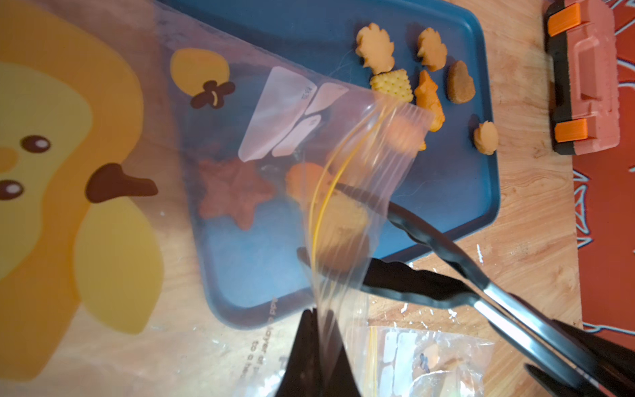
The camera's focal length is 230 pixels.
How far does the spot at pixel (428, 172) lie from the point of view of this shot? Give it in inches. Roughly 10.3 in from the viewpoint.
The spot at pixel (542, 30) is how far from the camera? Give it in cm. 42.4 cm.
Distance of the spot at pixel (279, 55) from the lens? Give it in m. Roughly 0.180 m from the viewpoint.
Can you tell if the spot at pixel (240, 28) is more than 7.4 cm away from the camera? yes
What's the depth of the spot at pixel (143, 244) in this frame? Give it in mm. Its depth is about 147 mm.
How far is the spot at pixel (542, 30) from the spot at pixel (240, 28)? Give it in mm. About 589 mm.
